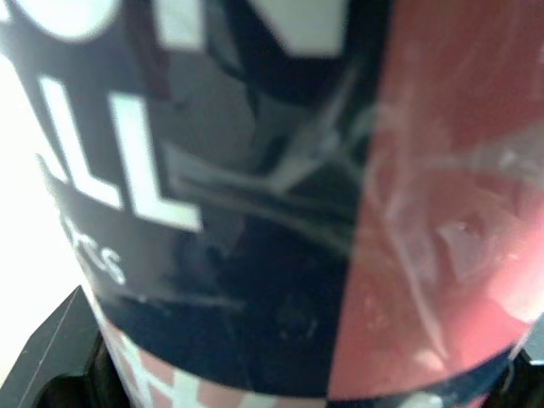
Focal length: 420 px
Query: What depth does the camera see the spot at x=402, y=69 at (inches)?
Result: 1.3
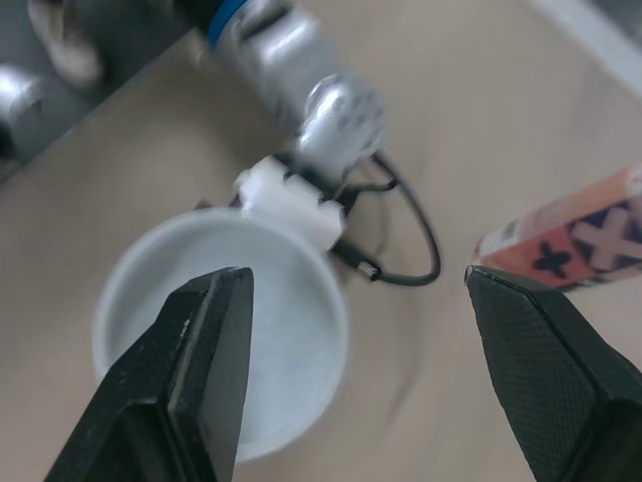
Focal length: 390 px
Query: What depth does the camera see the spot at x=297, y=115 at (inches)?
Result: 9.5
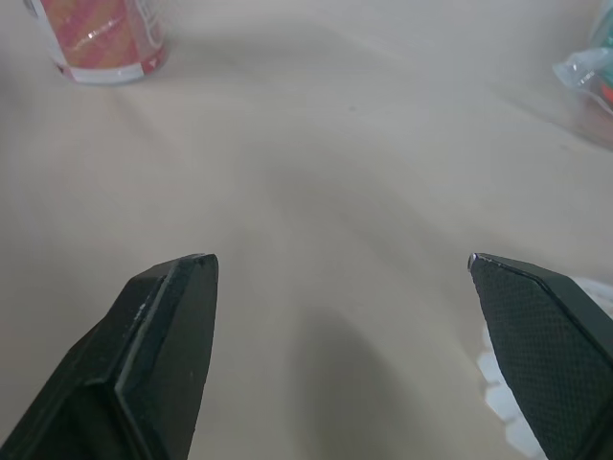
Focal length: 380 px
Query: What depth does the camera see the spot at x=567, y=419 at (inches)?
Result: 2.5
